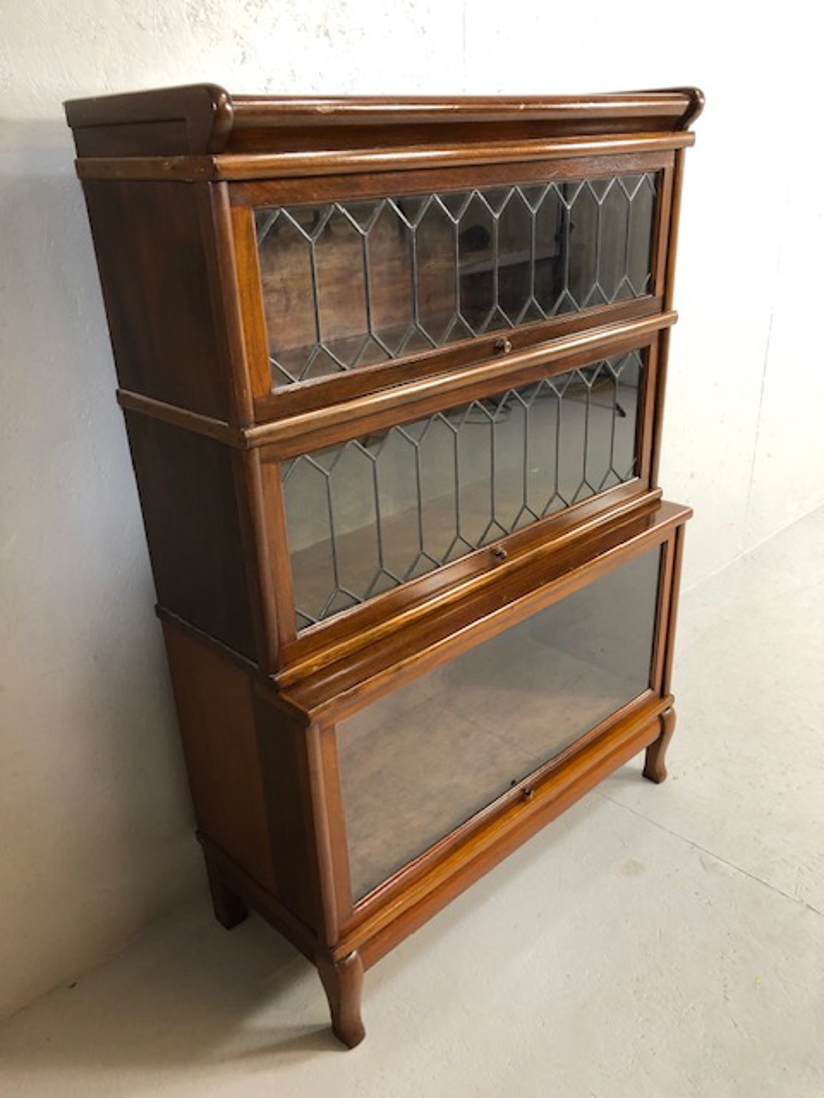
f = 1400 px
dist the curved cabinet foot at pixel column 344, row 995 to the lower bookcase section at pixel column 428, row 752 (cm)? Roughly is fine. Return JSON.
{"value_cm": 40}
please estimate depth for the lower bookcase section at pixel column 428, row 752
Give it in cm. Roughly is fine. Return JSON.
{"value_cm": 225}
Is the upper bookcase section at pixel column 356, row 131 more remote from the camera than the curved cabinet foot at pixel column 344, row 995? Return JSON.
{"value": false}
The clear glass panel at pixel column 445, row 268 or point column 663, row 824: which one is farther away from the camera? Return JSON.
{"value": "point column 663, row 824"}
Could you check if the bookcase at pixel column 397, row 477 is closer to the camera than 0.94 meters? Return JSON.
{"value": false}
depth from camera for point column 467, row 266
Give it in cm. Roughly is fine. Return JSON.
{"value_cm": 198}
